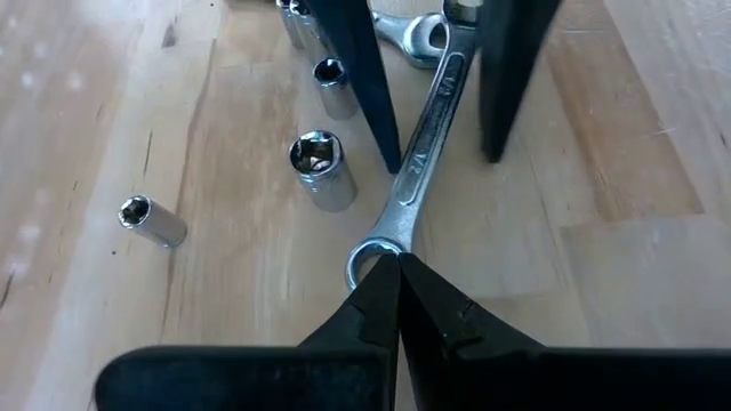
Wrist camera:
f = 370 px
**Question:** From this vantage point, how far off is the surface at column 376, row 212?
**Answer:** Approximately 10.3 cm

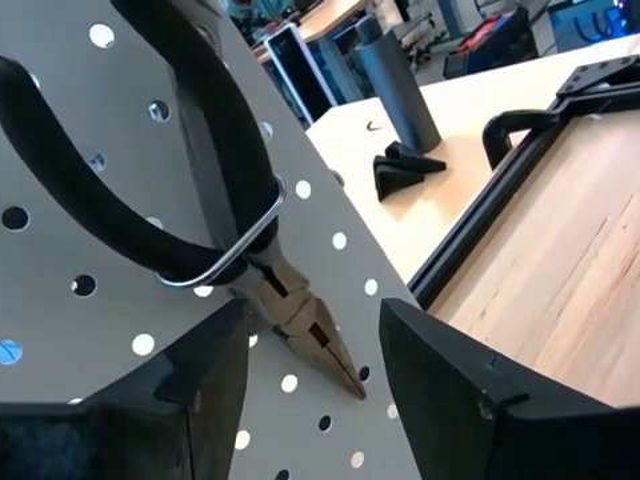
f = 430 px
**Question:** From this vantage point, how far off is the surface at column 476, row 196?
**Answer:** Approximately 45.8 cm

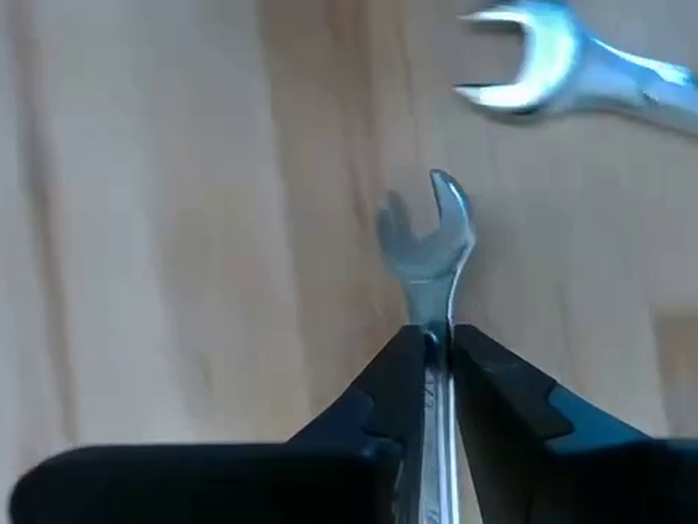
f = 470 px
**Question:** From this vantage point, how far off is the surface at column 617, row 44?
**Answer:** Approximately 10.0 cm

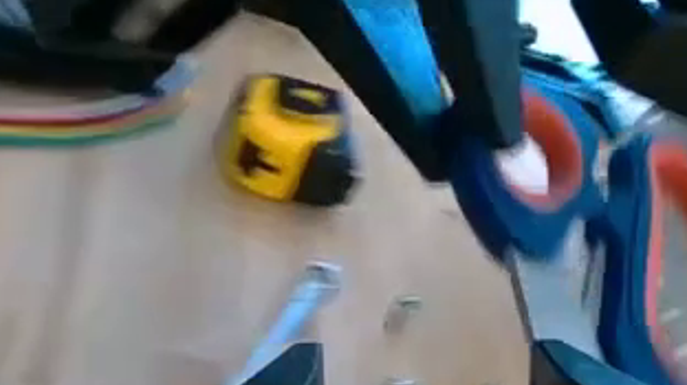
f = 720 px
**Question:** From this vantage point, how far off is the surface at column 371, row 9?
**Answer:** Approximately 15.8 cm

